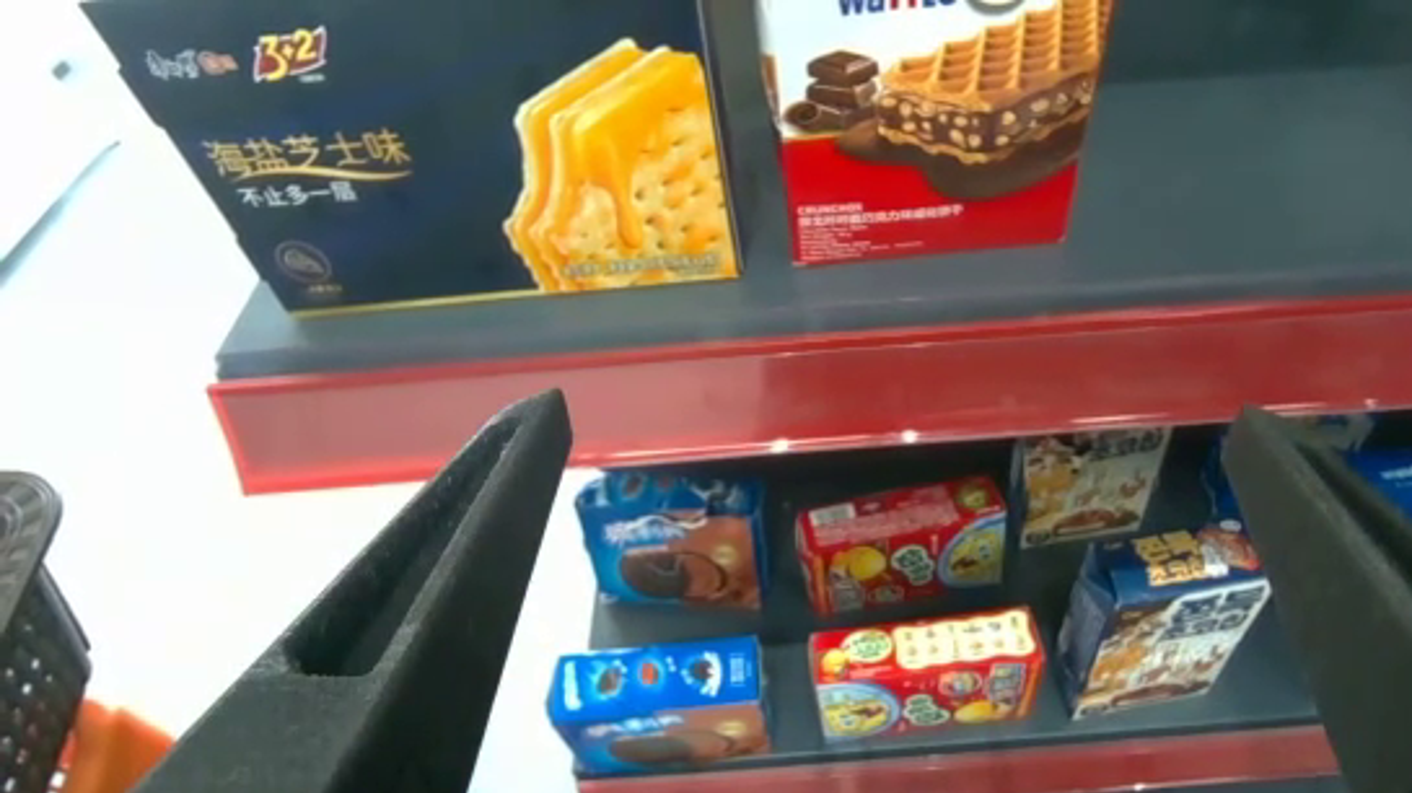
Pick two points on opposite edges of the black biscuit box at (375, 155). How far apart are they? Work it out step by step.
True span ≈ 15.7 cm
Opposite edges: (185, 155), (718, 155)
Span in the image = 718 - 185 = 533 px
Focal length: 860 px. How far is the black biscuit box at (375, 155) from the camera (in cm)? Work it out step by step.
Distance from the camera = focal length · true span / span in the image = 860 · 15.7 / 533 = 25.3 cm
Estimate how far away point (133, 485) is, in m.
1.447
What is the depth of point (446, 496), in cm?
10.3
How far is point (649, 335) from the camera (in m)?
0.281
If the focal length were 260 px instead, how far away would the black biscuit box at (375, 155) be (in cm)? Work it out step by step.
Distance from the camera = focal length · true span / span in the image = 260 · 15.7 / 533 = 7.7 cm
